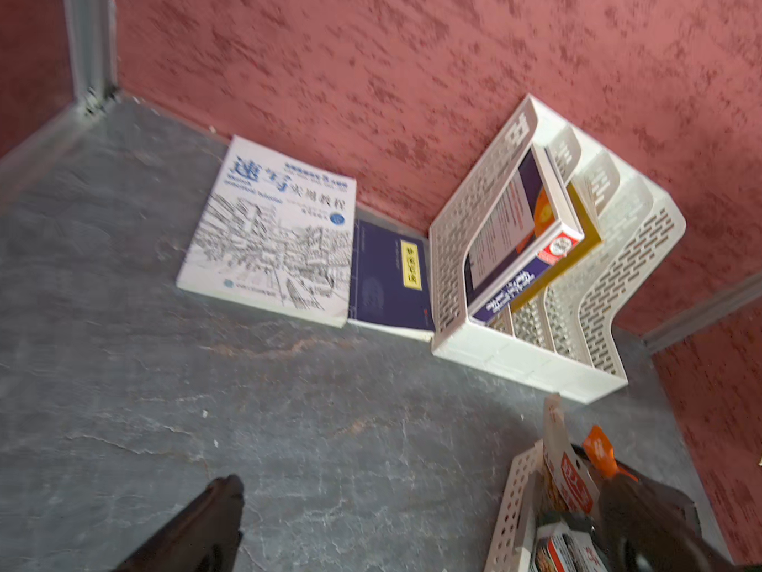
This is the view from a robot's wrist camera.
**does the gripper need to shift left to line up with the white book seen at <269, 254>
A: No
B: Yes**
B

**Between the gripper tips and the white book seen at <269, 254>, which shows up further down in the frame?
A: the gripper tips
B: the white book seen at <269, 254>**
A

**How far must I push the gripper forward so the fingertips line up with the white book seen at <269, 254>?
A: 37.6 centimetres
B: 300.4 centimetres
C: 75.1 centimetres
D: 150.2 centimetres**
A

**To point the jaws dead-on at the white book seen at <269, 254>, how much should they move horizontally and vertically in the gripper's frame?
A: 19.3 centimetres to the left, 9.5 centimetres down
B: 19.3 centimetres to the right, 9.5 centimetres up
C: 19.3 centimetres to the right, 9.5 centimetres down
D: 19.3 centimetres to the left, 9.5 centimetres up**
A

